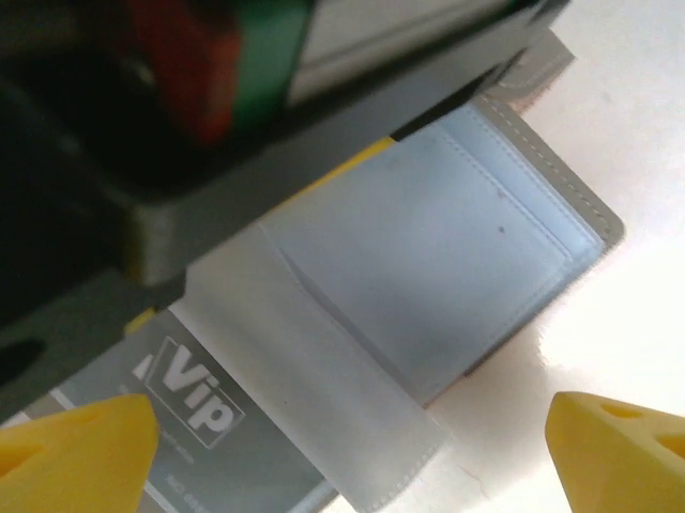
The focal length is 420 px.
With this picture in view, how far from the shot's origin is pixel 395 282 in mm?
108

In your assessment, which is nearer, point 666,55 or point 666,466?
point 666,466

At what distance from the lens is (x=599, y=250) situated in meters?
0.112

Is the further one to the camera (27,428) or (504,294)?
(504,294)

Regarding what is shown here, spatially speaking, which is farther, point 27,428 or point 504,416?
point 504,416

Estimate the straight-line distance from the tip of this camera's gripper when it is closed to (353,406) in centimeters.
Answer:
0.6

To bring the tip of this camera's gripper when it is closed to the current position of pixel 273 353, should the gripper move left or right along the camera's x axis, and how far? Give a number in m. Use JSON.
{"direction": "left", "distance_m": 0.018}

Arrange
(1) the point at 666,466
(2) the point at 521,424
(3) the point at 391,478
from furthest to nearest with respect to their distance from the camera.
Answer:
1. (2) the point at 521,424
2. (3) the point at 391,478
3. (1) the point at 666,466

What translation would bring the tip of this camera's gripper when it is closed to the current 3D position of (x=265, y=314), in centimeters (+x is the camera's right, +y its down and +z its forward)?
(-2.1, -2.0, 1.0)

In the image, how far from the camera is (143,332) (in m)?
0.116

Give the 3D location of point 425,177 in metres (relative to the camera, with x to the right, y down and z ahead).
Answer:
(0.021, -0.020, 0.105)

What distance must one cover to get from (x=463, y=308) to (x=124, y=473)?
3.29 inches

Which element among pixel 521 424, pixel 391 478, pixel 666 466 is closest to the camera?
pixel 666 466

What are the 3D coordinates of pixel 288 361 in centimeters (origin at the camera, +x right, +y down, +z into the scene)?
(-1.3, 2.5, 10.1)

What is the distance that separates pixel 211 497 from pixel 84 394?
0.047 metres

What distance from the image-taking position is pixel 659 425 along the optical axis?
7.1cm

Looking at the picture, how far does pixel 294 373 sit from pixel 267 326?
13 millimetres

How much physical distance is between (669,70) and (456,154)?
2.40 inches

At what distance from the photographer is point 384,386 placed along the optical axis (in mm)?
104

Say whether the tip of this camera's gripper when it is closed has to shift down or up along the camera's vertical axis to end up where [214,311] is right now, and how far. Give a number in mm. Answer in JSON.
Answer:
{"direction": "up", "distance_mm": 21}

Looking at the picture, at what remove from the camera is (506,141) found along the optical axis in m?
0.108

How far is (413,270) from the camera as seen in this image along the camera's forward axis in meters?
0.107

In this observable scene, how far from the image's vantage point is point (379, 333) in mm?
109

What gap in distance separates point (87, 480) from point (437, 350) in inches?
3.14

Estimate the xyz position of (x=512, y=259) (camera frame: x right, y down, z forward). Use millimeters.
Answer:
(42, 1, 105)

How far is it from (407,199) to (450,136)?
2.0 cm

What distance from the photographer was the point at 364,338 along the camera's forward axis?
4.29 inches
